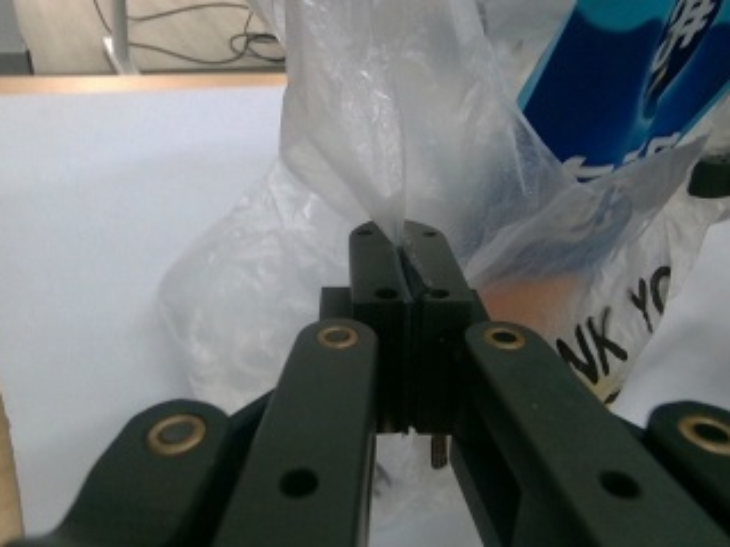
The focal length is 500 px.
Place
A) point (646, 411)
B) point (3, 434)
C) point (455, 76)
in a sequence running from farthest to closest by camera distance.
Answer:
point (646, 411) > point (3, 434) > point (455, 76)

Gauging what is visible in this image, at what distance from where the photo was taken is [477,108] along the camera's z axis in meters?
0.131

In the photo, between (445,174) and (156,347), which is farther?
(156,347)

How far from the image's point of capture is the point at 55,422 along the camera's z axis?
0.708ft

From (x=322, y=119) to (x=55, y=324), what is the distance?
0.204 m

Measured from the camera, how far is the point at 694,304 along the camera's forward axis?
1.395 ft

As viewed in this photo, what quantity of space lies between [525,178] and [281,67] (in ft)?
6.678

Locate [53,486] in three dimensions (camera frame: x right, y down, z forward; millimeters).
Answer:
(-128, 88, 199)

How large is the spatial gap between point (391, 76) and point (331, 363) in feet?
0.261

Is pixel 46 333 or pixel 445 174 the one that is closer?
pixel 445 174

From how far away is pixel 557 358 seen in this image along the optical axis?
7.3 centimetres

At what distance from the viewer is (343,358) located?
0.073m

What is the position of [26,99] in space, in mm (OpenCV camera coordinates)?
(-258, -133, 368)

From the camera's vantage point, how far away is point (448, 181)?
140 millimetres

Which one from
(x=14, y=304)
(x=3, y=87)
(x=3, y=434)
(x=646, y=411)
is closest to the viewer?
(x=3, y=434)

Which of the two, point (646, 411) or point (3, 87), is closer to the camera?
point (646, 411)

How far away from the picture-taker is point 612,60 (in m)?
0.146

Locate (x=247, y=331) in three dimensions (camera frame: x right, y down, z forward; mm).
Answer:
(-63, 31, 264)

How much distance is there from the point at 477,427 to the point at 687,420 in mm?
28

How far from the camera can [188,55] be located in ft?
5.999

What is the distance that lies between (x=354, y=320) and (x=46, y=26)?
2.131m

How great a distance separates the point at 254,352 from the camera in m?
0.259
